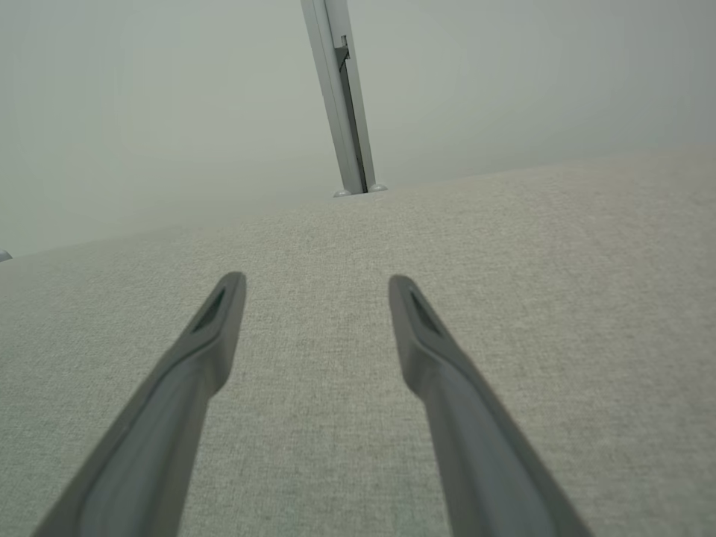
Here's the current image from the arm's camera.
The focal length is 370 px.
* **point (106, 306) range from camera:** 30.2 cm.
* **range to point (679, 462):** 14.8 cm.
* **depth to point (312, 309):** 24.7 cm.
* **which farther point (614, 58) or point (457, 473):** Point (614, 58).
